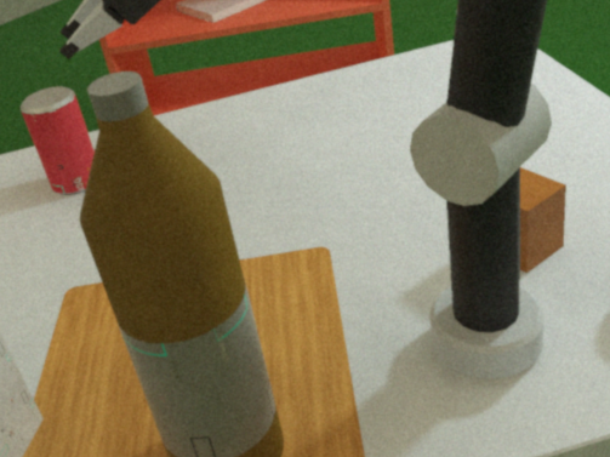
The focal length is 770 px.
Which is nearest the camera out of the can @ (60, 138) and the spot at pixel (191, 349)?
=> spot at pixel (191, 349)
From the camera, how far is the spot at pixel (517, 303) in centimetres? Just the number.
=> 61.0
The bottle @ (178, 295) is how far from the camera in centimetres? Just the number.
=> 45.5
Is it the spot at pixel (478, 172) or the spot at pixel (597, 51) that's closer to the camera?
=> spot at pixel (478, 172)
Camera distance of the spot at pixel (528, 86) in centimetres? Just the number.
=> 49.7
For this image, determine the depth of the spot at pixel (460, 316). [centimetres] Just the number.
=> 61.9
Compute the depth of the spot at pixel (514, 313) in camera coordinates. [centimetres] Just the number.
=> 61.0
